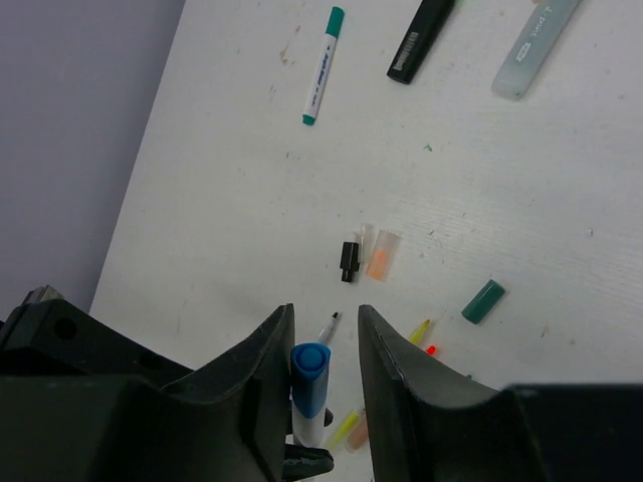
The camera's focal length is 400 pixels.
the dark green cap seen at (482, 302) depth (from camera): 25.7 cm
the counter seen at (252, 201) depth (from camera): 43.5 cm
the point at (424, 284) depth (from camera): 29.3 cm
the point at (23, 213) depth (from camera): 58.6 cm
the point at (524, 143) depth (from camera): 26.6 cm
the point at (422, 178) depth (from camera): 31.0 cm
